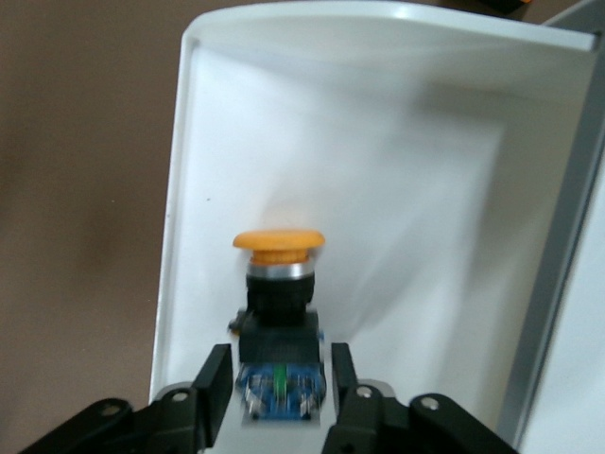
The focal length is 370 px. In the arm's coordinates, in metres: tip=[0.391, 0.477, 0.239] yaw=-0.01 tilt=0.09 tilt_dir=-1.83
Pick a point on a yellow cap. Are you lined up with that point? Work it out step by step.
Yellow cap: at (271, 246)
Going straight down, the gripper lands at: (280, 361)
Error right in the image ~ -0.002 m
Error up in the image ~ 0.056 m
Image right, in the arm's axes = (cos(yaw), sin(yaw)) = (cos(-0.01), sin(-0.01)) = (1.000, -0.010)
Image up, in the arm's axes = (-sin(yaw), cos(yaw)) = (0.010, 1.000)
Move = error right * image right + error up * image up = -0.002 * (1.000, -0.010) + 0.056 * (0.010, 1.000) = (-0.001, 0.056) m
New position = tip + move = (0.391, 0.477) + (-0.001, 0.056) = (0.390, 0.533) m
Length of the move = sqrt((-0.001)**2 + 0.056**2) = 0.056 m
Lined up (within 0.02 m)? 0.056 >= 0.02, so no
